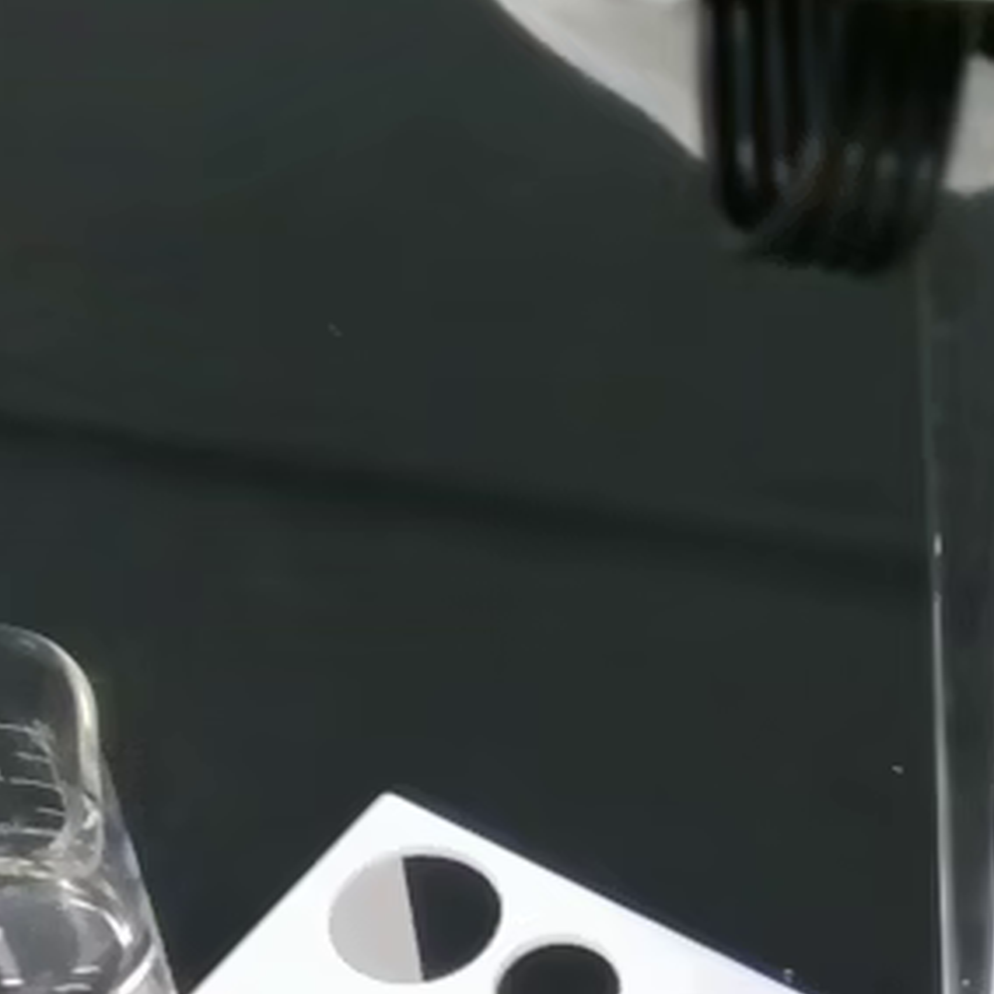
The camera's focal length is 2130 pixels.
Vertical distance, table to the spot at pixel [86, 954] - 53 millimeters
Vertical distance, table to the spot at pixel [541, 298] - 0 millimeters
